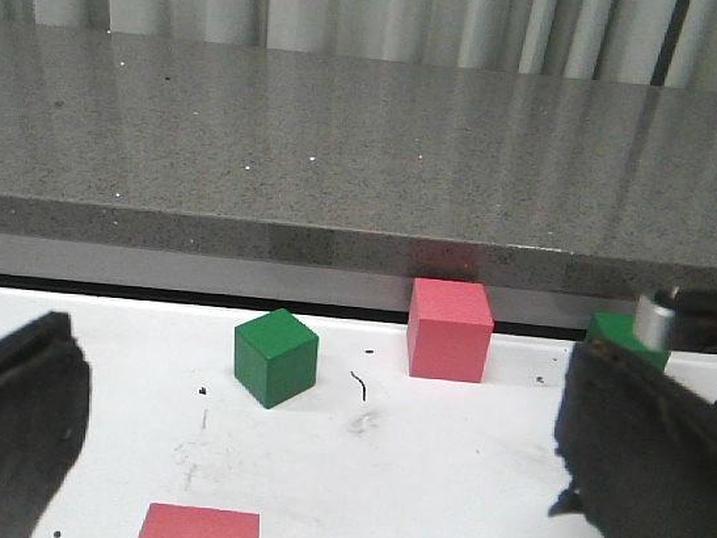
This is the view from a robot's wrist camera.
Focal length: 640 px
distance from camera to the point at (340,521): 421 mm
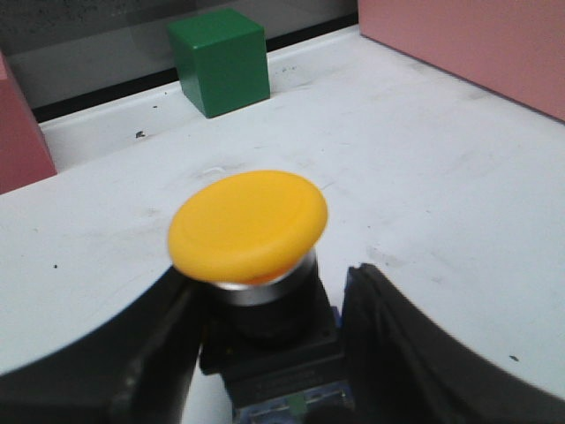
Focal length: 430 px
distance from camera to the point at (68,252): 201 mm
